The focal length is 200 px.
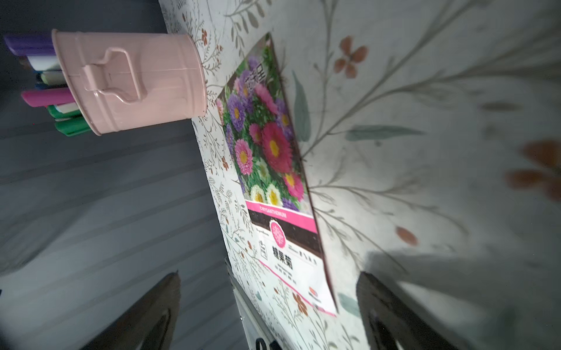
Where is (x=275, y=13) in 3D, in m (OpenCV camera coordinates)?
(0.002, -0.077, 0.102)

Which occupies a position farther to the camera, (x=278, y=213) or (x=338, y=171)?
(x=278, y=213)

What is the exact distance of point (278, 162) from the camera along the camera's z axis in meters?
0.138

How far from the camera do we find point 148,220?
37.1 centimetres

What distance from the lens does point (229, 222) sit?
31.1 cm

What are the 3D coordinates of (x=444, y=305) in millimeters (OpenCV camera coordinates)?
(62, 45, 70)

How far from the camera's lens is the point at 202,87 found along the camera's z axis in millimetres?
221

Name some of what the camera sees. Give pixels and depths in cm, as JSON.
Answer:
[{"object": "packet", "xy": [273, 170], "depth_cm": 14.6}]

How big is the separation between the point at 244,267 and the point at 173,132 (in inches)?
10.17

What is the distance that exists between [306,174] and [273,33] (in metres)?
0.075

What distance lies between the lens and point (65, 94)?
0.571 feet

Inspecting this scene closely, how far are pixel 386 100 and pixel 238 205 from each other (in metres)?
0.203

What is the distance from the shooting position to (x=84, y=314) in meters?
0.340

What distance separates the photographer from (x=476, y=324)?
0.064 meters

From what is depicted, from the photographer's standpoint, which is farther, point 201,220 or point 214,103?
point 201,220

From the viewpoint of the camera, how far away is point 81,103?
0.173m

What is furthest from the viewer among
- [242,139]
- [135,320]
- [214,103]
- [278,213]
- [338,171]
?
[214,103]

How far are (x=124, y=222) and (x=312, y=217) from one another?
376 millimetres
